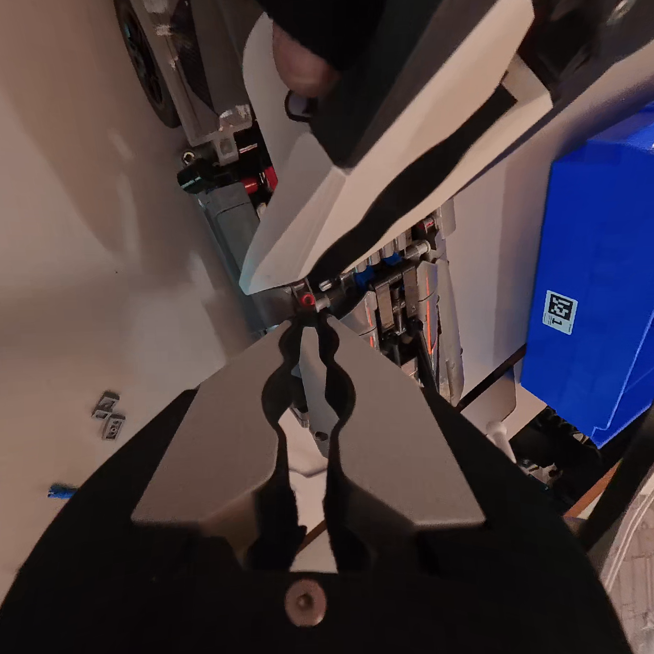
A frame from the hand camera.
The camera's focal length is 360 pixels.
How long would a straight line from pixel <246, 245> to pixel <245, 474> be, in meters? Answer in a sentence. Pixel <245, 474> lies at a distance from pixel <246, 245> of about 0.102 m.
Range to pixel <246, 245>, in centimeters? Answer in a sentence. The z-distance from the camera to pixel <246, 245> is 14.8 cm.
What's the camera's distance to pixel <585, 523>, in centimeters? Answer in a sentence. The depth of pixel <585, 523> is 18.5 cm.
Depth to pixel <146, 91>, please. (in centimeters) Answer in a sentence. Measured from the camera, pixel <146, 91> is 14.9 cm away.
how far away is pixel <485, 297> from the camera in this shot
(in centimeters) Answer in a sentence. Seen from the camera, pixel <485, 297> lies at a depth of 34.3 cm.
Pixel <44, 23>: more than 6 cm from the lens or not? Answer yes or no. Yes
